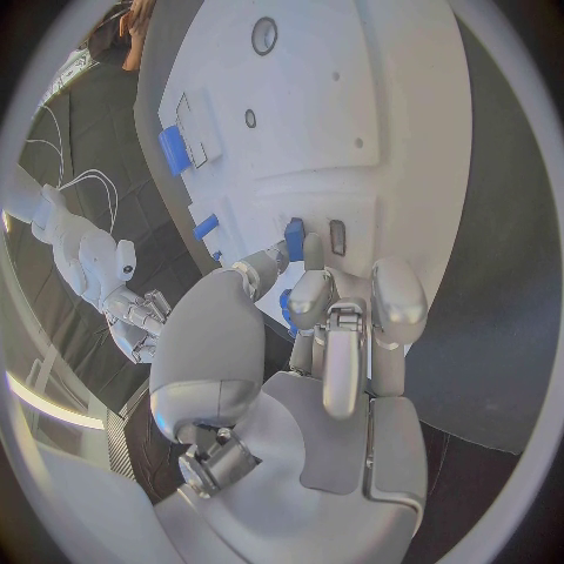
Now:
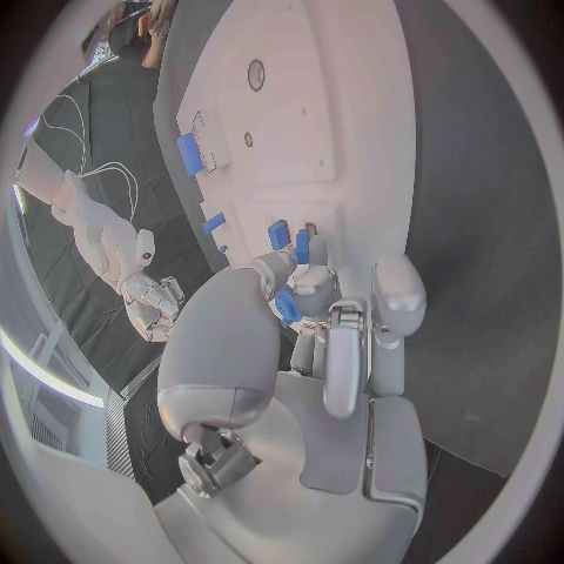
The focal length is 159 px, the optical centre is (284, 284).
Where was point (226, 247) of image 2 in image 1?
[220, 253]
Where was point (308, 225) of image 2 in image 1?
[333, 222]
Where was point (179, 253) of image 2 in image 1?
[168, 262]
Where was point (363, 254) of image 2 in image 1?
[402, 256]
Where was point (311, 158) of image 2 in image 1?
[345, 136]
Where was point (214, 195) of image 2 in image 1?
[204, 194]
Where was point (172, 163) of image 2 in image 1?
[155, 167]
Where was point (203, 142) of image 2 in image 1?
[191, 132]
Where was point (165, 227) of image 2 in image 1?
[151, 237]
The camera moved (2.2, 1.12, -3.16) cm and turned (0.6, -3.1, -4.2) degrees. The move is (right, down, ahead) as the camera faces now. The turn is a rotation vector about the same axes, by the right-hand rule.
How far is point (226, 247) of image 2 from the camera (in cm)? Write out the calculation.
Same point in image 1: (220, 253)
Lens distortion: too large to triangulate
Depth by eye ≈ 31.7 cm
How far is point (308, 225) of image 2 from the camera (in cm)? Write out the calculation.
Same point in image 1: (333, 222)
Lens distortion: too large to triangulate
Depth by eye ≈ 13.4 cm
